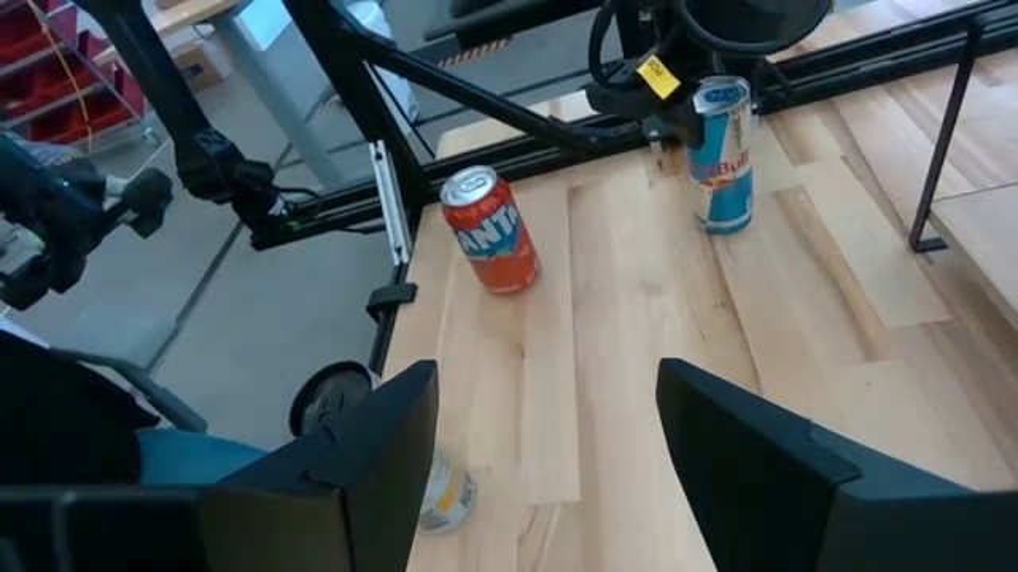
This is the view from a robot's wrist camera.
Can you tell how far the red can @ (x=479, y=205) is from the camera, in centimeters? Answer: Roughly 44.9 cm
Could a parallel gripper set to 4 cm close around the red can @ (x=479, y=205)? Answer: No
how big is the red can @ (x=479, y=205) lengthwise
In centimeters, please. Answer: Roughly 12.8 cm
